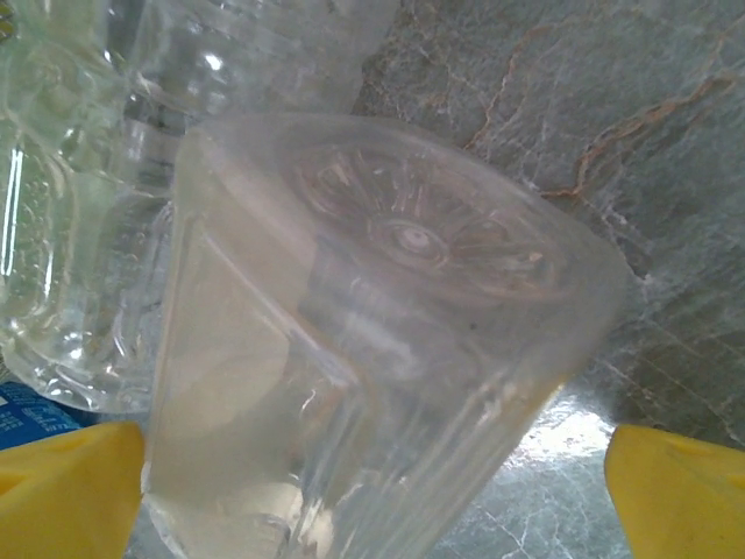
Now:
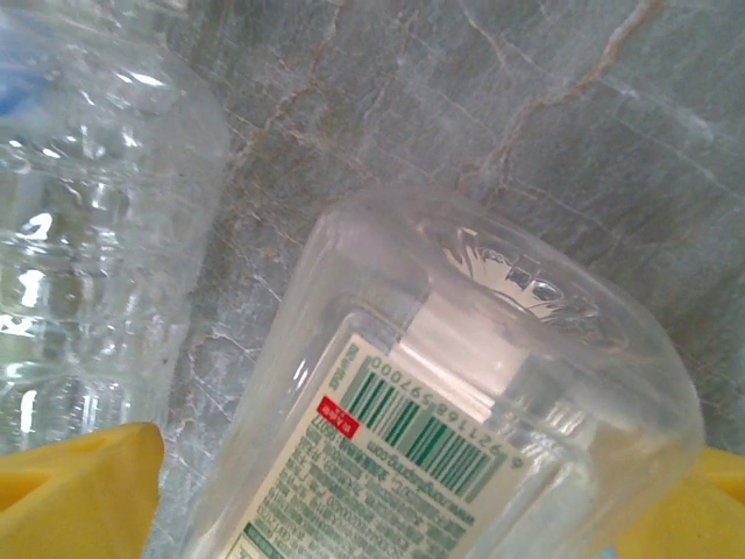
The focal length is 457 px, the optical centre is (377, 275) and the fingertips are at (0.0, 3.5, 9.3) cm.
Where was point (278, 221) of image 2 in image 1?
[454, 59]
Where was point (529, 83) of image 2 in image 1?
out of view
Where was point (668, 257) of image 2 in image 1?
out of view
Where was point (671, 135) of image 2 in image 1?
out of view
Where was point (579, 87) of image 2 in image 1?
out of view
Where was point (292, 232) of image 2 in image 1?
[472, 73]
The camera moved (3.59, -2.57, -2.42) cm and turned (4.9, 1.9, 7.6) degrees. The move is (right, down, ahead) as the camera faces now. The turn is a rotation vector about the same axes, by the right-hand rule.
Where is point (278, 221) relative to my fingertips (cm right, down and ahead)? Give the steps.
Match in image 1: (454, 59)
Lens distortion: small
With the camera's turn undone = (454, 59) rotated by (-4.9, -1.9, -7.6) degrees = (411, 99)
Parallax in x = 411 - 278 = 133 px
Pixels from centre = 411 - 377 = 34 px
Depth = (focal length * move right - pixels from centre * move ahead) / parallax = (457 * 3.59 - 34 * (-2.42)) / 133 = (1640.63 - (-82.28)) / 133 = 1722.91 / 133 = 13.0 cm
Right of the camera = (x - centre x) * depth / focal length = (278 - 377) * 13.0 / 457 = -2.8 cm
Down from the camera = (y - centre y) * depth / focal length = (221 - 275) * 13.0 / 457 = -1.5 cm
From the fingertips = (right, down, depth) - fingertips = (-2.8, -1.5, 13.0) - (0.0, 3.5, 9.3) = (-2.8, -5.0, 3.7) cm
If I closed now, would that point be between the fingertips? no
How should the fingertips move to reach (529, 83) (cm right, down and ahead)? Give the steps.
Match in image 1: out of view, so can't triangulate
Estimated depth ~ 9.7 cm
Right of the camera = (x - centre x) * depth / focal length = (529 - 377) * 9.7 / 457 = 3.2 cm
Down from the camera = (y - centre y) * depth / focal length = (83 - 275) * 9.7 / 457 = -4.1 cm
From the fingertips = (right, down, depth) - fingertips = (3.2, -4.1, 9.7) - (0.0, 3.5, 9.3) = (3.2, -7.6, 0.4) cm
If I closed now, would that point be between the fingertips? no
